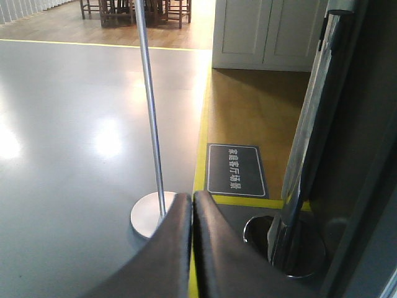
Depth comparison of the spot at (224, 241) and the dark floor sign at (236, 169): the farther is the dark floor sign at (236, 169).
Going straight from the spot at (255, 263) to the dark floor sign at (236, 169) covers 1.53 meters.
The camera is separated from the spot at (255, 263) by 0.07 meters.
Relative to the camera, the spot at (34, 275) sits at a depth of 1.07 meters.
Along the camera's viewing axis, the spot at (271, 198) is 1.40 meters out.
